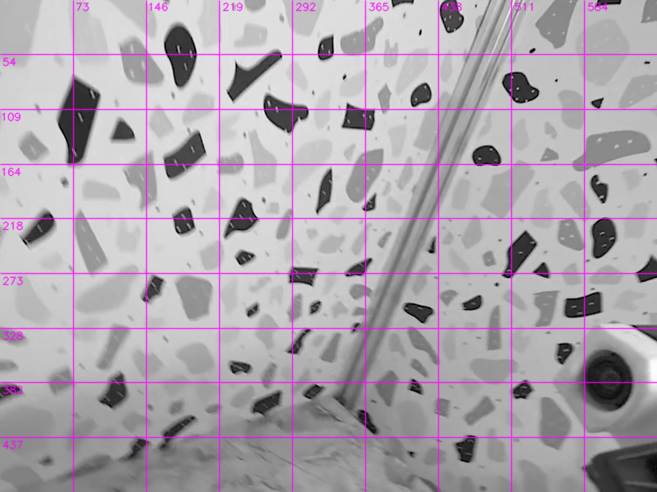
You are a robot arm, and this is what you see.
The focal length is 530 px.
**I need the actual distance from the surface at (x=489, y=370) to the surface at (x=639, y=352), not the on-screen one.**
About 56.8 cm apart.

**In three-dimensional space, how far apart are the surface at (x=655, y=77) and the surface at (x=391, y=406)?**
~50.9 cm

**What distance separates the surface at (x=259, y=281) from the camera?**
Depth: 62.5 cm.

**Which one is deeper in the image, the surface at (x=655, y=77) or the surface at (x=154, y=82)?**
The surface at (x=655, y=77) is deeper.

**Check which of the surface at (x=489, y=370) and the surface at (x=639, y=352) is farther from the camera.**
The surface at (x=489, y=370) is deeper.

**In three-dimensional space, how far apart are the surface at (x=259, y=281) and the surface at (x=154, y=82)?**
24.7 cm or so.

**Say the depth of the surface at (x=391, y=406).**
Roughly 81.9 cm.

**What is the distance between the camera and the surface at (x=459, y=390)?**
Approximately 75.1 cm.

